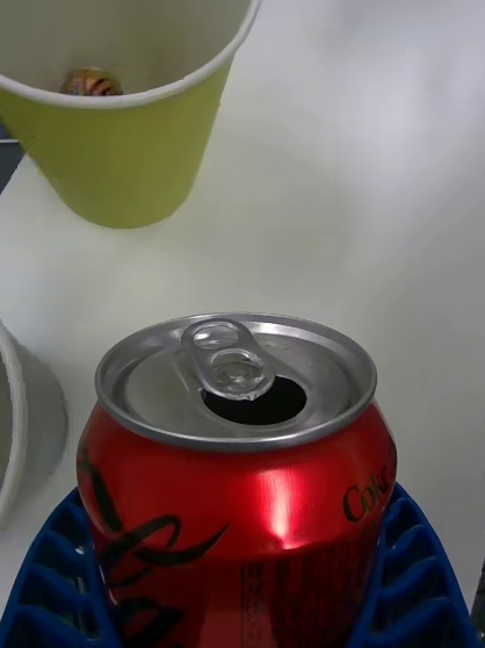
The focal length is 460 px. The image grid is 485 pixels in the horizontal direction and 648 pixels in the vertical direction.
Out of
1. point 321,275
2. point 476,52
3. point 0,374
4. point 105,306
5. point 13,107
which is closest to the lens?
point 13,107

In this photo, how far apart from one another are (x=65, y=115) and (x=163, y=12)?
22.0 centimetres

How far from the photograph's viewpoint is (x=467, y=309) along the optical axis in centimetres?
53.2

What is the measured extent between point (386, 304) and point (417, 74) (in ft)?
1.046

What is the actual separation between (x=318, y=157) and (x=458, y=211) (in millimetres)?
186

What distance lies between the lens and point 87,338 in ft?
1.465

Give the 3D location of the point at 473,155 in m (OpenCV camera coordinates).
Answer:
(0.295, -0.215, 0.582)

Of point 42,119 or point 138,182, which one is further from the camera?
point 138,182

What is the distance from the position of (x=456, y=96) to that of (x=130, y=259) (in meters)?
0.475

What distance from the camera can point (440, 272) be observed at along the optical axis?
536mm

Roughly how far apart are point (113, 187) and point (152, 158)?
2.04 inches

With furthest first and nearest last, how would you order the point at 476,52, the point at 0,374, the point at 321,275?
the point at 476,52 > the point at 321,275 > the point at 0,374

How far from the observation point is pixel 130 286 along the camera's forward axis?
46.5 centimetres

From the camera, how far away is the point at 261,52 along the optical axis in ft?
1.825

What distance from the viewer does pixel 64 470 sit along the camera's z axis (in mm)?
417

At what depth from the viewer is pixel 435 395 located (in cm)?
50.2

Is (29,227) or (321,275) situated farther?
(321,275)

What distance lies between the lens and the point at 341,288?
0.509 metres

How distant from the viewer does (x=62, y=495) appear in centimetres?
41.2

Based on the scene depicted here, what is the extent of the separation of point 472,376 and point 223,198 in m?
0.345

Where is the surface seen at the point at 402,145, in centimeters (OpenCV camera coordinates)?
(19.7, -22.0, 56.5)

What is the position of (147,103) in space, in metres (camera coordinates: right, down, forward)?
(-0.054, -0.125, 0.259)

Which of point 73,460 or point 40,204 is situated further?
point 40,204
